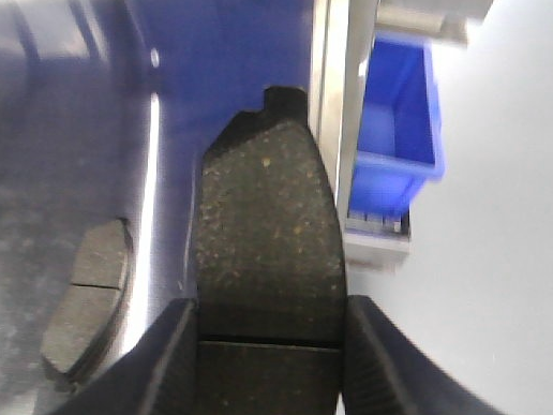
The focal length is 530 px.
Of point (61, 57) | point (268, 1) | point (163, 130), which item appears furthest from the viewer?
point (268, 1)

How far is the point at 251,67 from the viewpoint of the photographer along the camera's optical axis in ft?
1.489

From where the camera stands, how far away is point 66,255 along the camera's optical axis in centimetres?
34.0

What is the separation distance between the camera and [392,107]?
1.238 meters

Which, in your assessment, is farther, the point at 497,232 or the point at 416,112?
the point at 497,232

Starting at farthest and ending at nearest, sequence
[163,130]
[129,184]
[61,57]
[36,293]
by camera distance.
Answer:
[61,57]
[163,130]
[129,184]
[36,293]

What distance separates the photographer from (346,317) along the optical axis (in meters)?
0.117

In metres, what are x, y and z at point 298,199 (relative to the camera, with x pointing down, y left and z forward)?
(-0.002, -0.005, 0.119)

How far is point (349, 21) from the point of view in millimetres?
547

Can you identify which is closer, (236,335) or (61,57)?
(236,335)

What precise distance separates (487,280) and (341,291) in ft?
3.999

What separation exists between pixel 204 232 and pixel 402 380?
2.13 inches

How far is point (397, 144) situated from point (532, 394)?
0.579 metres

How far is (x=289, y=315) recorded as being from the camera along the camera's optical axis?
0.386ft

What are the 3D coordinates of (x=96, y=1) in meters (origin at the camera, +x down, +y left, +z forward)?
(-0.198, 0.173, 0.511)

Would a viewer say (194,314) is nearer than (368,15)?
Yes

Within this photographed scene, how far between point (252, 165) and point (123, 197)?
0.269 metres

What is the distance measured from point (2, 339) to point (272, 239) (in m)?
0.257

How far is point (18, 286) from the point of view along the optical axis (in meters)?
0.328

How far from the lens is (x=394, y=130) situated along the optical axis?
121.1cm

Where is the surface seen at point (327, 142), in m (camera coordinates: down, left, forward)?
(-0.050, -0.039, 0.405)

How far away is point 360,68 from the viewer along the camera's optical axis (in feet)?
1.887
